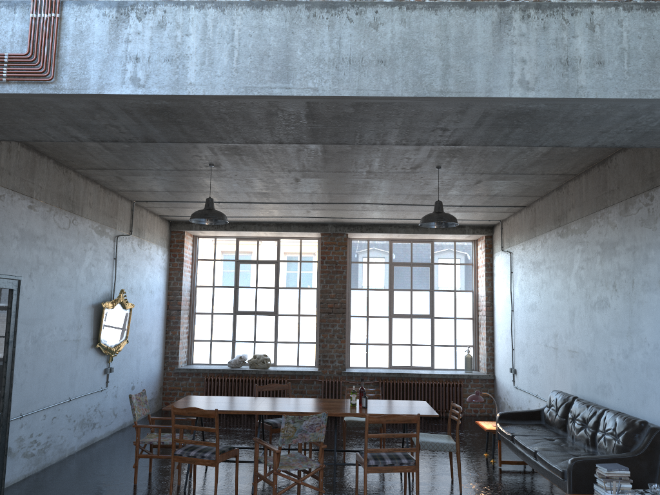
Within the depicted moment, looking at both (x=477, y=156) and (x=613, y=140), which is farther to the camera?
(x=477, y=156)

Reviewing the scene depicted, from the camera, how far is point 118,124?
14.6ft

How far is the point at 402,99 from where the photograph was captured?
3.83 meters

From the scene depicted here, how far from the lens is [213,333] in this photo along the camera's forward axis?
12716 mm

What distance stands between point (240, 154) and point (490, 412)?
778cm

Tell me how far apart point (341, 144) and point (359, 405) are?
346 cm

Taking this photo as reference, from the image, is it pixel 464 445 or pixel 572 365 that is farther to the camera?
pixel 464 445

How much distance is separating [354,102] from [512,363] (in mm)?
7786

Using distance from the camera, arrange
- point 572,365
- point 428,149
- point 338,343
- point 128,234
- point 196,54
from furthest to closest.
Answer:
point 338,343, point 128,234, point 572,365, point 428,149, point 196,54

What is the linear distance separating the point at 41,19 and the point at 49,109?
0.61 metres

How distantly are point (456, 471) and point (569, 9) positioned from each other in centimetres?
573

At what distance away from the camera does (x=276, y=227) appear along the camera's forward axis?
12.1 metres

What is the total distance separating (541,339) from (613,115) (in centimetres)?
556

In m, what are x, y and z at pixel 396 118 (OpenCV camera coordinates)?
(0.49, -0.95, 4.20)

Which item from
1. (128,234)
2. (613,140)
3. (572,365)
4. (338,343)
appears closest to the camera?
(613,140)

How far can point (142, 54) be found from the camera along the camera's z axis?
386cm

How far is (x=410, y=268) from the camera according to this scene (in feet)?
41.8

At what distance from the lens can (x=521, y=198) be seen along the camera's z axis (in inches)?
362

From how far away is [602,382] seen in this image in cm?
679

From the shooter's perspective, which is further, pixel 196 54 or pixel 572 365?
pixel 572 365

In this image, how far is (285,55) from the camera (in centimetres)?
383

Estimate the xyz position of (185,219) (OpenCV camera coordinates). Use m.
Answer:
(-2.99, -0.58, 11.88)

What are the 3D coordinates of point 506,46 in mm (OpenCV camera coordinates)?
(1177, -1336, 3803)
